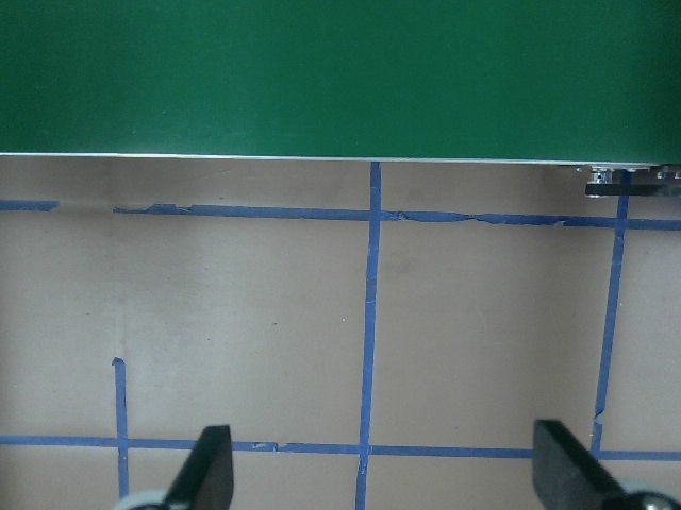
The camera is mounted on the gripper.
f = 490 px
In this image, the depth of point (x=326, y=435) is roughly 50.1 cm.
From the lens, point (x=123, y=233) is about 47.2 cm away.
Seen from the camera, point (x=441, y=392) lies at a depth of 49.6 cm.
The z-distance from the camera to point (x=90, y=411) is 49.6 cm.
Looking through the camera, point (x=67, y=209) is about 46.9 cm away.
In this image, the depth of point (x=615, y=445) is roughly 50.5 cm.
